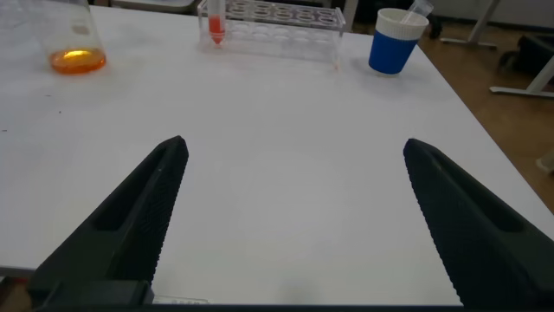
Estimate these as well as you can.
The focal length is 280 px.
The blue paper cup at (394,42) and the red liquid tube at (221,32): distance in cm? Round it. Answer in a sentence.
The distance separating the blue paper cup at (394,42) and the red liquid tube at (221,32) is roughly 28 cm.
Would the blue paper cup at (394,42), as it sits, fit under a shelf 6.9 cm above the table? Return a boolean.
false
